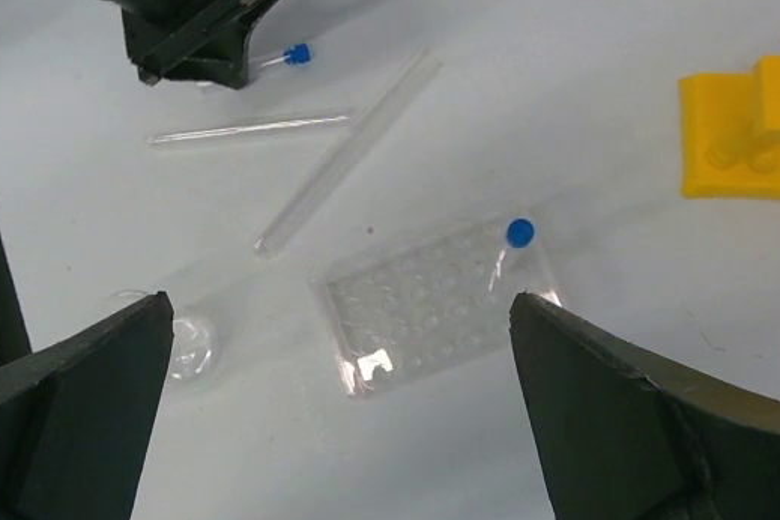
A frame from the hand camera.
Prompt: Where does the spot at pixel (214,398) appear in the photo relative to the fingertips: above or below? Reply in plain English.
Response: The spot at pixel (214,398) appears below the fingertips in the photo.

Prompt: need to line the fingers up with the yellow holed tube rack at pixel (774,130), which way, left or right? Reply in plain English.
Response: The yellow holed tube rack? right.

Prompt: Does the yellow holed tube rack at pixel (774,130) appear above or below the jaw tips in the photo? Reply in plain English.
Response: In the photo, the yellow holed tube rack at pixel (774,130) is above the jaw tips.

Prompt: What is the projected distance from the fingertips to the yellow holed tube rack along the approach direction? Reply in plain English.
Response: The yellow holed tube rack is 12.5 cm ahead.

